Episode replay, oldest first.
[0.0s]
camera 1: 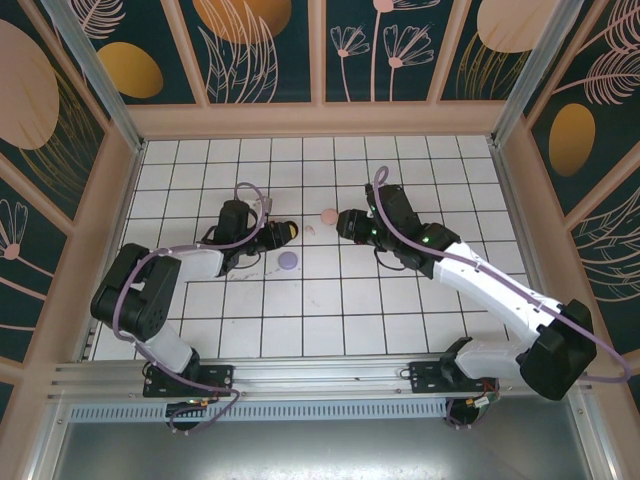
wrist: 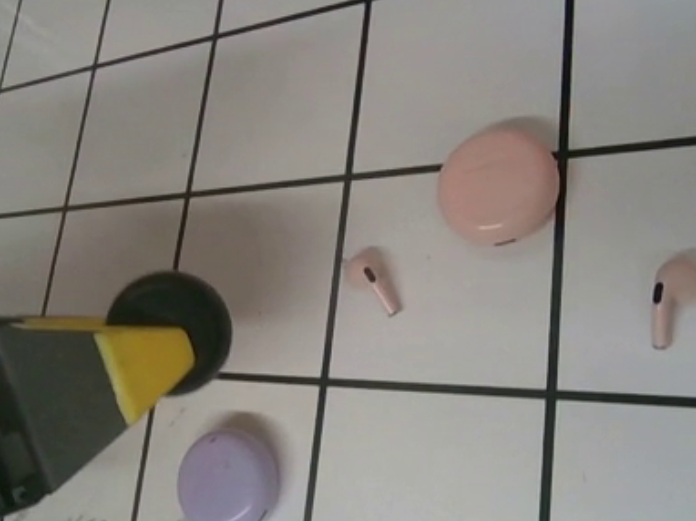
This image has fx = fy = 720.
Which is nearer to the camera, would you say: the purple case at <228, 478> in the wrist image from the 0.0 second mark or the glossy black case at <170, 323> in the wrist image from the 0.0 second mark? Of the purple case at <228, 478> in the wrist image from the 0.0 second mark and the glossy black case at <170, 323> in the wrist image from the 0.0 second mark, the camera is closer to the glossy black case.
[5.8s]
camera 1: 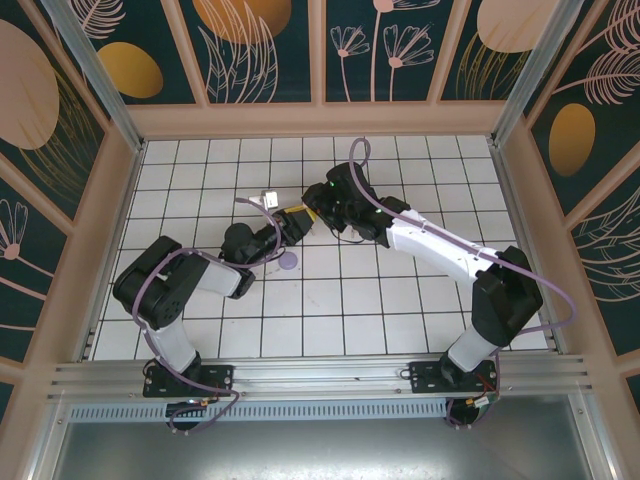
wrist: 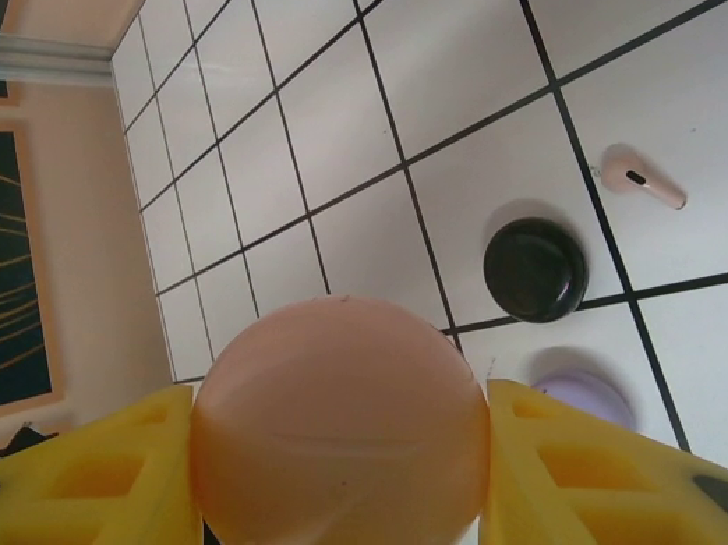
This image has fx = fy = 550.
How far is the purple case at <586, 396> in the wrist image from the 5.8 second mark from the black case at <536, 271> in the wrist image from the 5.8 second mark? The estimated distance from the black case at <536, 271> in the wrist image from the 5.8 second mark to the purple case at <586, 396> in the wrist image from the 5.8 second mark is 5.7 cm.
